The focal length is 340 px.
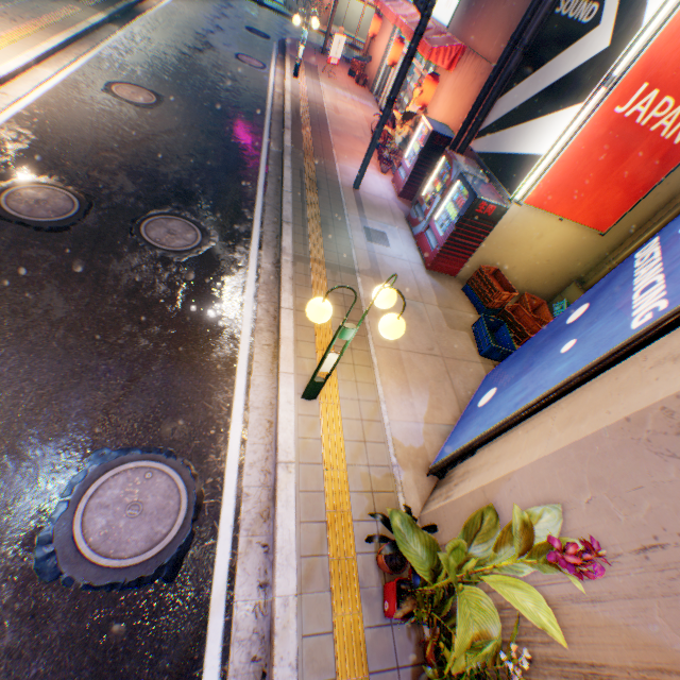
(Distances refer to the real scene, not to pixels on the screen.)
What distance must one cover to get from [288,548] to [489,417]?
2.88m

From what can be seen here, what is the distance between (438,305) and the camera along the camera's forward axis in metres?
7.88

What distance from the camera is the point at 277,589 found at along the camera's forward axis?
3.53 metres

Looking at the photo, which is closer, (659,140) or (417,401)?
(417,401)

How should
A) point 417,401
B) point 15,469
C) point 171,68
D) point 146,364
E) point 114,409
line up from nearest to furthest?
1. point 15,469
2. point 114,409
3. point 146,364
4. point 417,401
5. point 171,68

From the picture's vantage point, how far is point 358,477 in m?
4.59

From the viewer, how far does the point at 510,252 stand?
27.7ft

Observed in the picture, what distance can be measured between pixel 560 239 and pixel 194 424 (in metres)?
8.94

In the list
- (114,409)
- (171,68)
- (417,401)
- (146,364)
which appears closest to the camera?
(114,409)

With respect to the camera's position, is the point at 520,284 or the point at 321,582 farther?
the point at 520,284

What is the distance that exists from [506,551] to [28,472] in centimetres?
470

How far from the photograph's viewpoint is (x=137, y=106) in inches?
358

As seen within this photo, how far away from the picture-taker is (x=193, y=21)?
51.8 ft

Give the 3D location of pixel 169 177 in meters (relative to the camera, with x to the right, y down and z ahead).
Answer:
(-3.82, -3.63, 7.62)

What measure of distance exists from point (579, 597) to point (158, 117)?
40.3 ft

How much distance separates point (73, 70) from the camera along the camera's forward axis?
909cm

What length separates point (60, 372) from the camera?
428 cm

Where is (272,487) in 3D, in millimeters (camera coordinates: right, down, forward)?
(-855, 1865, 4309)

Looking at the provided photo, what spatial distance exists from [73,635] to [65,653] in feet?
0.38

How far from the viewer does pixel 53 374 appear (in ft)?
13.9

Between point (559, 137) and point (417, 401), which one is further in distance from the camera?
point (559, 137)

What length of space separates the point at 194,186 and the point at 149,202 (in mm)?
1273

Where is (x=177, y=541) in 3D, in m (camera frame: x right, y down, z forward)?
(-1.74, 2.16, 3.65)
